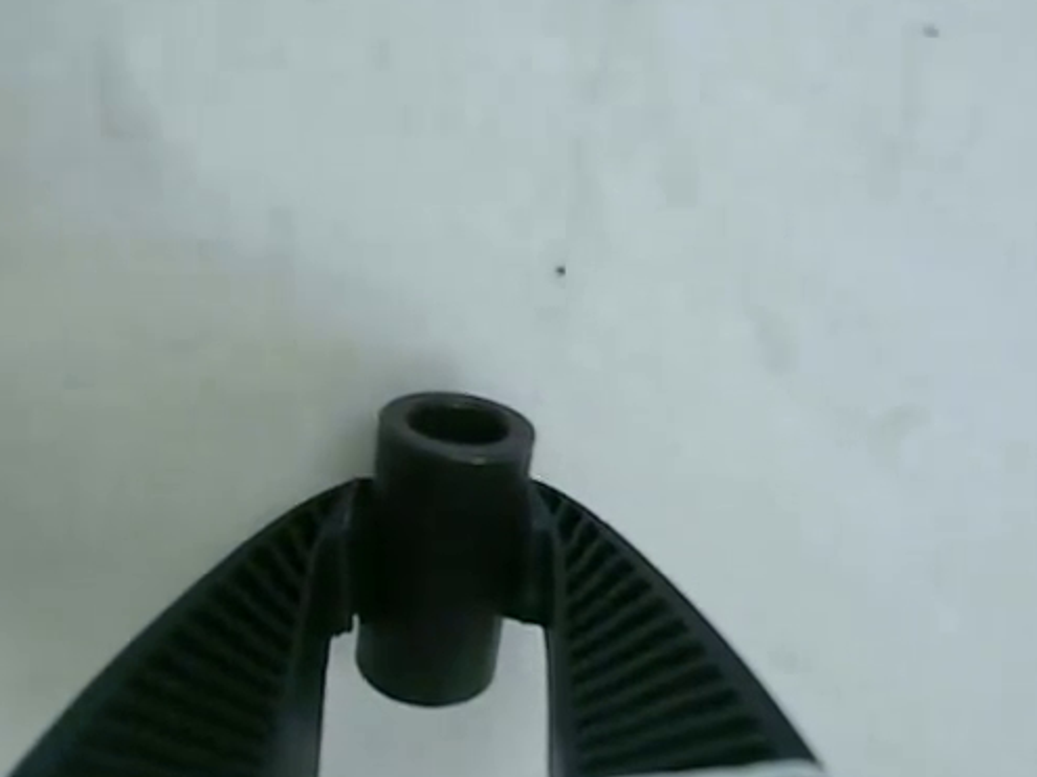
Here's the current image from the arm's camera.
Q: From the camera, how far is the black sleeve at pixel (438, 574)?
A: 4 in, roughly.
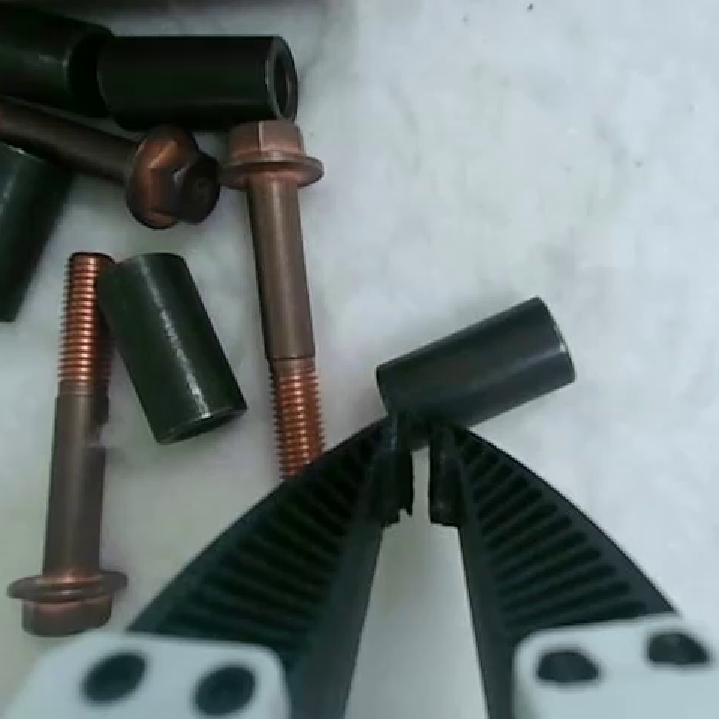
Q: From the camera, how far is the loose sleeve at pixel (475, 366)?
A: 5 in, roughly.
